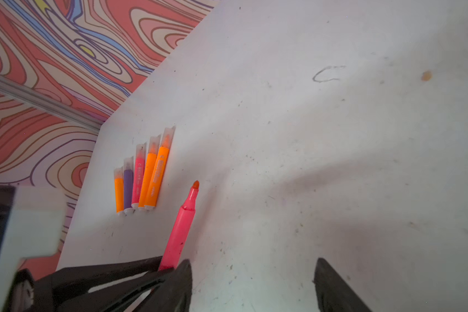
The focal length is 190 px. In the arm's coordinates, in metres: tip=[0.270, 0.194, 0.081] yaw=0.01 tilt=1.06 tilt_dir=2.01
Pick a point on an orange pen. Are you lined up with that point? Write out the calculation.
Orange pen: at (153, 193)
Spot straight below the gripper: (301, 264)
Gap right in the image ≈ -0.227 m
Gap up in the image ≈ 0.093 m
Image right, in the arm's axes = (cos(yaw), sin(yaw)) = (cos(0.01), sin(0.01)) = (1.000, 0.010)
Image up, in the arm's axes = (-sin(yaw), cos(yaw)) = (-0.010, 1.000)
Move = gap right · image right + gap up · image up = -0.227 · (1.000, 0.010) + 0.093 · (-0.010, 1.000) = (-0.228, 0.091) m
New position = tip + move = (0.270, 0.194) + (-0.228, 0.091) = (0.042, 0.285) m
Length of the move = √((-0.228)² + 0.091²) = 0.245 m
Lined up (within 0.02 m)? 0.245 ≥ 0.02, so no
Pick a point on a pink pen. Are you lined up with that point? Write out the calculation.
Pink pen: at (186, 213)
Spot straight below the gripper: (301, 264)
Gap right in the image ≈ -0.088 m
Gap up in the image ≈ 0.040 m
Image right, in the arm's axes = (cos(yaw), sin(yaw)) = (cos(0.01), sin(0.01)) = (1.000, 0.010)
Image up, in the arm's axes = (-sin(yaw), cos(yaw)) = (-0.010, 1.000)
Move = gap right · image right + gap up · image up = -0.088 · (1.000, 0.010) + 0.040 · (-0.010, 1.000) = (-0.088, 0.039) m
New position = tip + move = (0.270, 0.194) + (-0.088, 0.039) = (0.182, 0.233) m
Length of the move = √((-0.088)² + 0.039²) = 0.096 m
Lined up (within 0.02 m)? 0.096 ≥ 0.02, so no
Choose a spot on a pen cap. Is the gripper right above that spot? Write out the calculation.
Pen cap: at (169, 130)
Spot straight below the gripper: (301, 264)
Gap right in the image ≈ -0.215 m
Gap up in the image ≈ 0.199 m
Image right, in the arm's axes = (cos(yaw), sin(yaw)) = (cos(0.01), sin(0.01)) = (1.000, 0.010)
Image up, in the arm's axes = (-sin(yaw), cos(yaw)) = (-0.010, 1.000)
Move = gap right · image right + gap up · image up = -0.215 · (1.000, 0.010) + 0.199 · (-0.010, 1.000) = (-0.217, 0.197) m
New position = tip + move = (0.270, 0.194) + (-0.217, 0.197) = (0.053, 0.391) m
Length of the move = √((-0.217)² + 0.197²) = 0.293 m
Lined up (within 0.02 m)? 0.293 ≥ 0.02, so no
